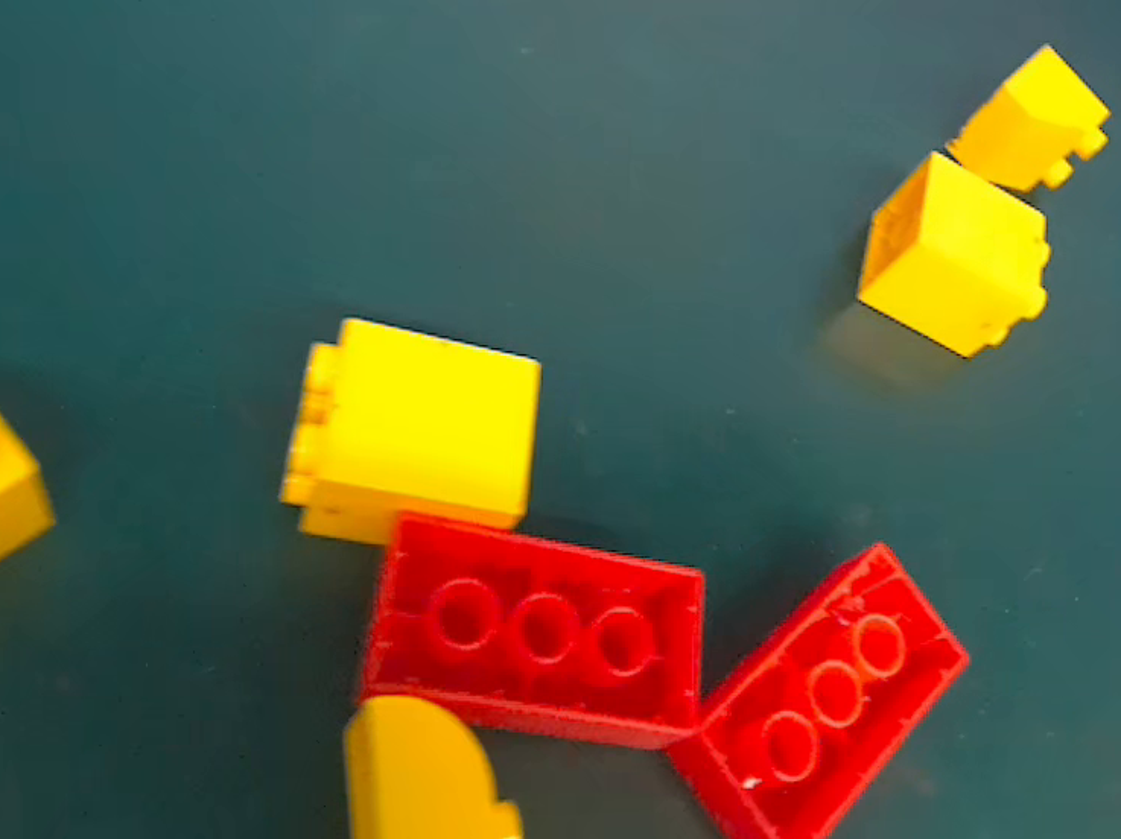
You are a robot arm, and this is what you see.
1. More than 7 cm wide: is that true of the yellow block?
no
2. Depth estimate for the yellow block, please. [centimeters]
19.1 cm
